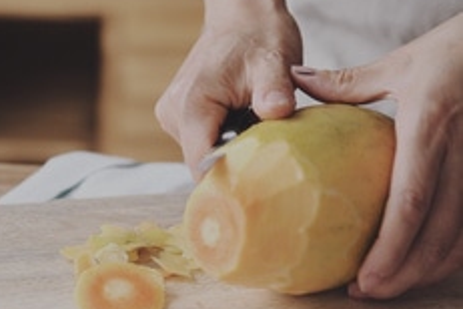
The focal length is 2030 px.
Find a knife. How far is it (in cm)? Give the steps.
Position in the image: (227, 135)
Opposite edges: (199, 169), (251, 107)
Apparent span = sqrt((251 - 199)^2 + (169 - 107)^2) = 81 px
Actual span: about 5.4 cm
Depth = focal length * actual span / apparent span = 2030 * 5.4 / 81 = 135.3 cm
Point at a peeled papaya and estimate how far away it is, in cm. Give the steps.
Position in the image: (293, 199)
Opposite edges: (201, 267), (393, 127)
Apparent span = sqrt((393 - 201)^2 + (267 - 127)^2) = 238 px
Actual span: about 14.7 cm
Depth = focal length * actual span / apparent span = 2030 * 14.7 / 238 = 125.4 cm
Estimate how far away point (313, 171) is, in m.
1.237
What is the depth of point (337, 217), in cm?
123.9
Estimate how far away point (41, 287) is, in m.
1.297
